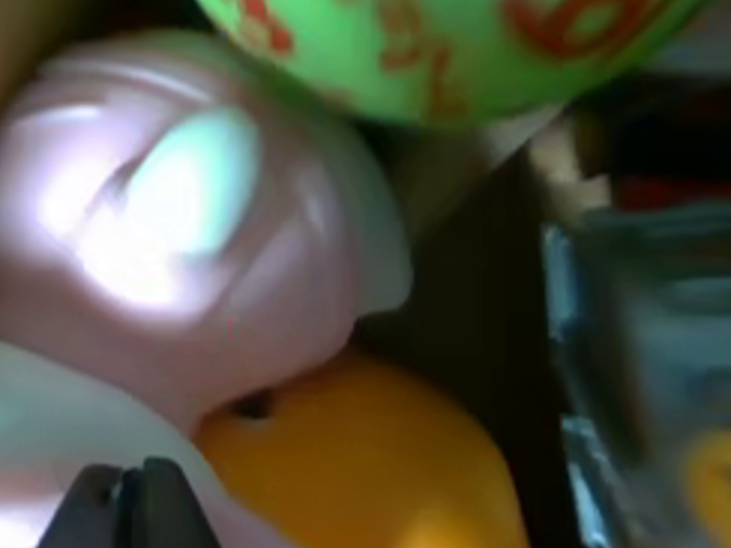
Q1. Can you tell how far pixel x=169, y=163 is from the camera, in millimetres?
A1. 109 millimetres

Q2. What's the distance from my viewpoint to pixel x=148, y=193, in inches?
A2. 4.3 inches

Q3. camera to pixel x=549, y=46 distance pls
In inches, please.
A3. 3.7 inches

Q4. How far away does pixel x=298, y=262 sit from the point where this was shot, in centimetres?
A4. 11.9 centimetres

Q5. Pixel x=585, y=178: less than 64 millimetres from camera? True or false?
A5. false

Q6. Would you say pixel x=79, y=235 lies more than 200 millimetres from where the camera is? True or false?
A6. false

